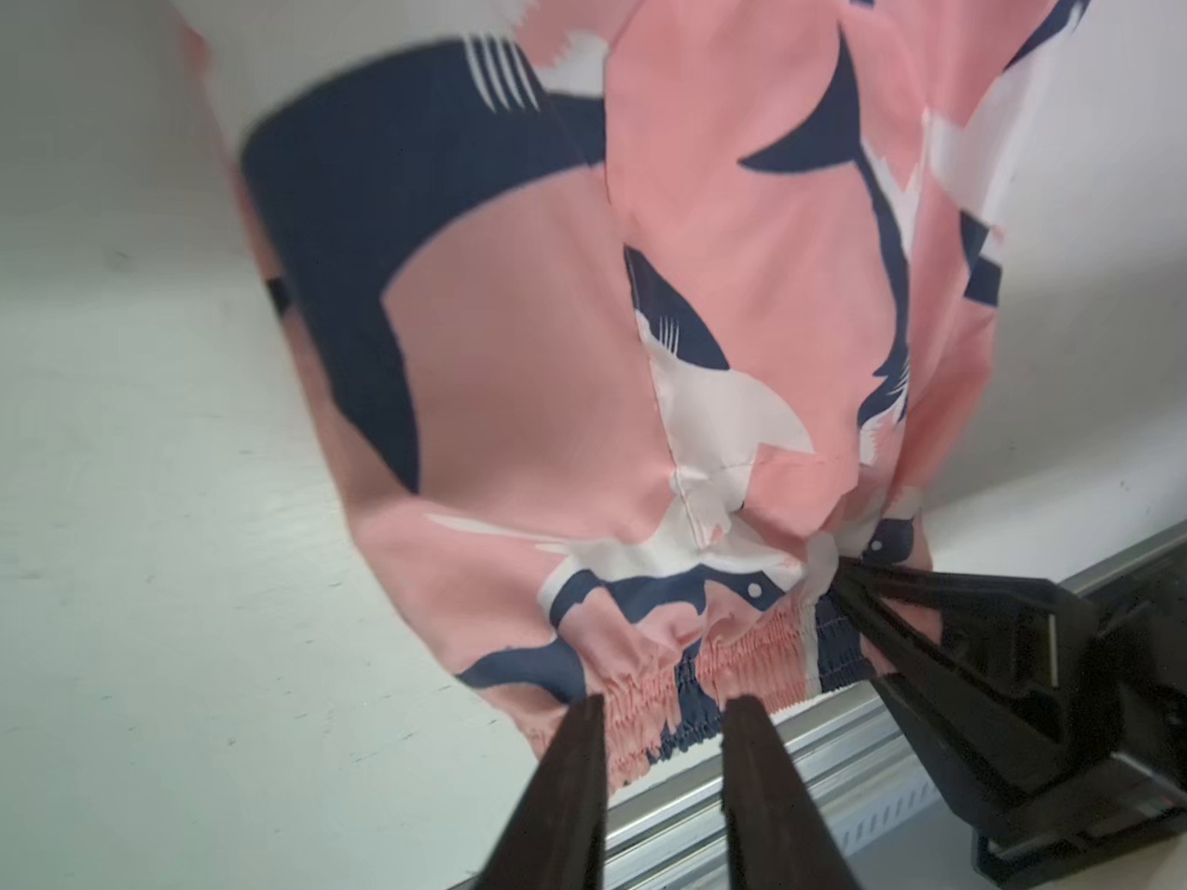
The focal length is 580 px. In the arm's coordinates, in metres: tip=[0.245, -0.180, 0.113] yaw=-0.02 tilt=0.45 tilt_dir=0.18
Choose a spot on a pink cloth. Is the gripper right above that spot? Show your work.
Pink cloth: pixel (619, 136)
Spot straight below the gripper: (568, 519)
Gap right in the picture ≈ 0.026 m
Gap up in the picture ≈ 0.086 m
Picture right, in the arm's axes = (cos(yaw), sin(yaw)) = (cos(-0.02), sin(-0.02)) = (1.000, -0.020)
Picture up, in the arm's axes = (-sin(yaw), cos(yaw)) = (0.020, 1.000)
Move = gap right · picture right + gap up · picture up = 0.026 · (1.000, -0.020) + 0.086 · (0.020, 1.000) = (0.028, 0.085) m
Goal = tip + move = (0.245, -0.180) + (0.028, 0.085) = (0.273, -0.095) m
Length of the move = √(0.028² + 0.085²) = 0.089 m
Lined up (within 0.02 m)? 0.089 ≥ 0.02, so no
